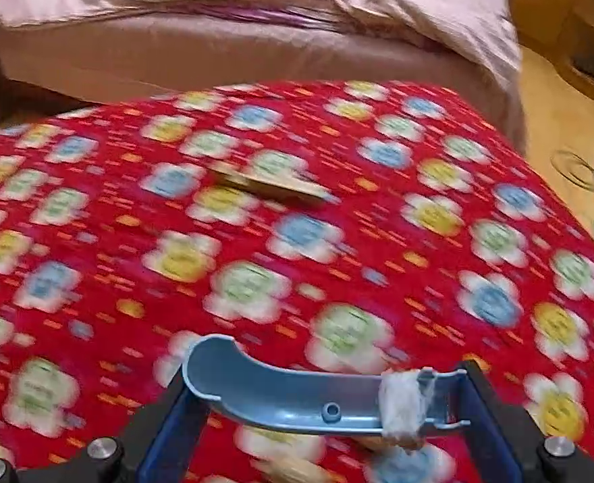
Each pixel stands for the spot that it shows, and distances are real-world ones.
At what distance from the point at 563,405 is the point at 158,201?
0.27 meters

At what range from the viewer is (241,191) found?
0.895 feet

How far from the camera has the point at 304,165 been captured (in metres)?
0.30

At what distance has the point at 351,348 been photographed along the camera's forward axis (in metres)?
0.19

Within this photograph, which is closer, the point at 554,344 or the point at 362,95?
the point at 554,344

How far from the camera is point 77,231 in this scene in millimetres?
244

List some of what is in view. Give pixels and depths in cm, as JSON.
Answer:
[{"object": "red flower-print cloth", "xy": [204, 282], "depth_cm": 21.9}, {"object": "white crumpled wad", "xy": [403, 404], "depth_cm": 9.8}, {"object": "flat brown packet", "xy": [272, 182], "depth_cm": 26.9}]

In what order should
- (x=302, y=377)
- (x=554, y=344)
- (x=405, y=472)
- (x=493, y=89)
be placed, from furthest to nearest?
(x=493, y=89), (x=554, y=344), (x=405, y=472), (x=302, y=377)

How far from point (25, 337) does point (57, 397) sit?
0.04m

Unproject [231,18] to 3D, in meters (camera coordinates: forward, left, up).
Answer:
(0.905, 0.169, 0.544)

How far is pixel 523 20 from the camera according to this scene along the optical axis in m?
2.33

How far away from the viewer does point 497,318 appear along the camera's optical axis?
0.674ft

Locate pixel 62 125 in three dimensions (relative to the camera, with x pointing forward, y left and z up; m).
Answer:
(0.336, 0.223, 0.109)

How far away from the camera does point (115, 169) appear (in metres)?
0.29

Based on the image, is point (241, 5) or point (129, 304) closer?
point (129, 304)

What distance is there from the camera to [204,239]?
0.24 metres

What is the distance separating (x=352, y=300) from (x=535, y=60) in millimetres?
2825

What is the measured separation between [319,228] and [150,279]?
10.4cm
